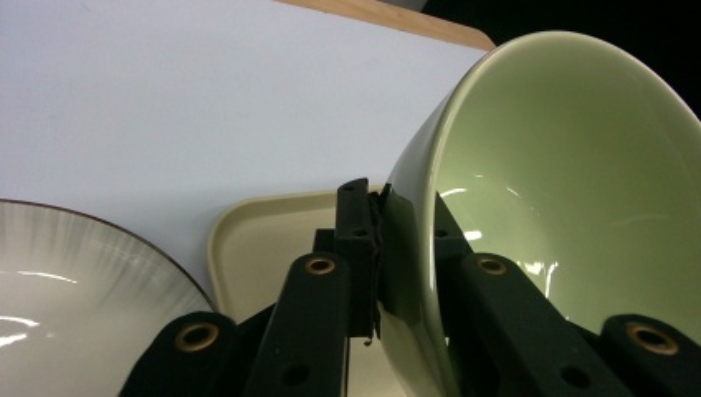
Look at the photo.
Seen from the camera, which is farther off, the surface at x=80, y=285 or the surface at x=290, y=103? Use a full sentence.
Checking the surface at x=80, y=285 against the surface at x=290, y=103, the farther from the camera turns out to be the surface at x=290, y=103.
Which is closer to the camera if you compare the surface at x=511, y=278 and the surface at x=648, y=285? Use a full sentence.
Between the surface at x=511, y=278 and the surface at x=648, y=285, the one more in the foreground is the surface at x=511, y=278.
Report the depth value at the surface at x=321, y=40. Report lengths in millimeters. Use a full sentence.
Looking through the camera, the surface at x=321, y=40 is about 357 millimetres away.
